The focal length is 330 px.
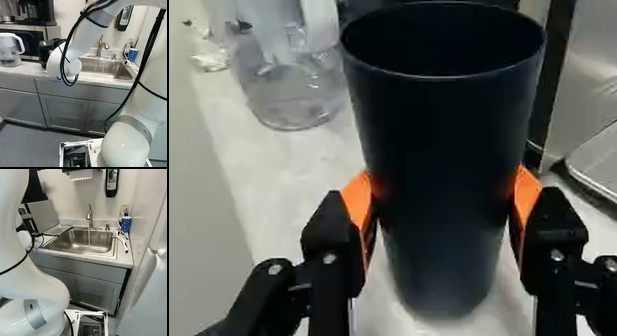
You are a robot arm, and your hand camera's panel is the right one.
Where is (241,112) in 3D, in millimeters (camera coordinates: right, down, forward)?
(-205, -77, 469)

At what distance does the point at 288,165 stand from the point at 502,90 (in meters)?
0.314

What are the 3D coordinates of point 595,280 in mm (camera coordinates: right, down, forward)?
(74, 41, 116)

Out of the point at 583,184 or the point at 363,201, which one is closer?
the point at 363,201

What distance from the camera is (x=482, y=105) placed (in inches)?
3.87

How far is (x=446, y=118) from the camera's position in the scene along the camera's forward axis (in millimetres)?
101

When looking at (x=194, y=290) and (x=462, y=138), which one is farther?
(x=194, y=290)

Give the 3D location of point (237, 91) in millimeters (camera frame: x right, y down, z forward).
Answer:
(-230, -116, 513)

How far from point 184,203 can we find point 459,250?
0.921 metres

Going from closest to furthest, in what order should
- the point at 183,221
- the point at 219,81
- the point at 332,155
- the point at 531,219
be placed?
the point at 531,219 < the point at 332,155 < the point at 219,81 < the point at 183,221

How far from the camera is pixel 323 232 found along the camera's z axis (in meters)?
0.134

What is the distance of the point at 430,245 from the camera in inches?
5.93

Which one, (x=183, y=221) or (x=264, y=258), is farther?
(x=183, y=221)

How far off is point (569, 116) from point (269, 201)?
0.288 metres

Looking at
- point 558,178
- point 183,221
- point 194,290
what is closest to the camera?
point 558,178

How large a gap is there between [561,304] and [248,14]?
0.348m

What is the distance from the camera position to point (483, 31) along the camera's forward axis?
14.3 centimetres

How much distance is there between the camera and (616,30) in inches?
8.89

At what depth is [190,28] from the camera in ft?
2.034

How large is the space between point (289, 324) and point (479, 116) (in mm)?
99

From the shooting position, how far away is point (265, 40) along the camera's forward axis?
1.124ft

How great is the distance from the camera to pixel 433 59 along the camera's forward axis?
0.160m

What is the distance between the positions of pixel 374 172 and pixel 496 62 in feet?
0.248
